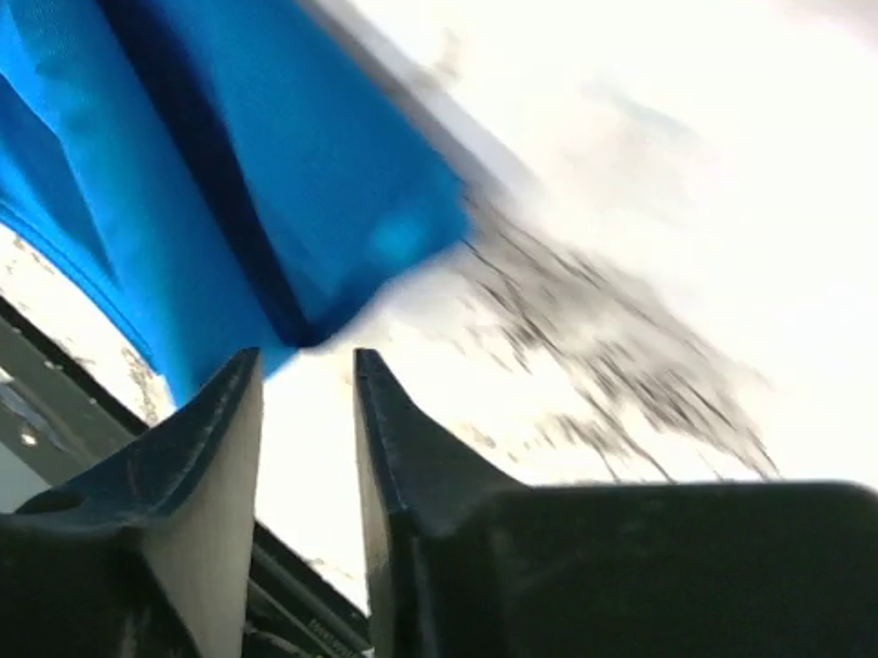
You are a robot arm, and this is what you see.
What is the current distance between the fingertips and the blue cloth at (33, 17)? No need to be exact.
About 9 centimetres
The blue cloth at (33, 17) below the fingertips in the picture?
No
